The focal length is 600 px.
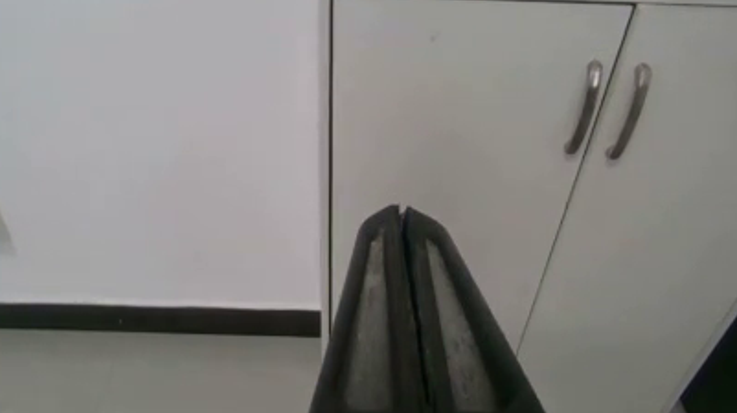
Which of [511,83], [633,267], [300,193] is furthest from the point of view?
[300,193]

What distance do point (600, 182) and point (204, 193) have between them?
2.141 ft

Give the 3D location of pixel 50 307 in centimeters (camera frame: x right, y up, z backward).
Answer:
(-65.3, -20.7, -119.0)

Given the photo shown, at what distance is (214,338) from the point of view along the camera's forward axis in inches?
48.93

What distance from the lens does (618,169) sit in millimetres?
664

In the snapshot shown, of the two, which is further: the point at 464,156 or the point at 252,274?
the point at 252,274

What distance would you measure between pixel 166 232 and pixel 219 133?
24.5cm

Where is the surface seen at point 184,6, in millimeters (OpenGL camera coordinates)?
(-255, 276, -841)

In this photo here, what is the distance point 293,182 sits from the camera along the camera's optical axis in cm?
103.1

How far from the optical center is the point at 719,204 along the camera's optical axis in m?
0.703

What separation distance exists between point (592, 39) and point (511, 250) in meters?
0.269

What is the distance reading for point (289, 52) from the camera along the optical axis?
0.888m

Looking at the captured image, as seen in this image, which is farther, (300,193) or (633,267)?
(300,193)

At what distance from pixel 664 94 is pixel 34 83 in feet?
2.792

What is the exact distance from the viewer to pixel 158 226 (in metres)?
1.078

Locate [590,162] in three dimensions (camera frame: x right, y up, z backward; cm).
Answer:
(23.8, 4.7, -65.6)

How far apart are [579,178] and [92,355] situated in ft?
3.312

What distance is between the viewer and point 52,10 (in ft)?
2.736

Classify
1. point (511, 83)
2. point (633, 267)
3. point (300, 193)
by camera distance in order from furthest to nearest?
point (300, 193), point (633, 267), point (511, 83)

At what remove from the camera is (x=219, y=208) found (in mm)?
1059

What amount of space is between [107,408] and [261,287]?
1.226 feet

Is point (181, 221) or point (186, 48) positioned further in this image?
point (181, 221)

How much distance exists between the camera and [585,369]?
0.899 metres
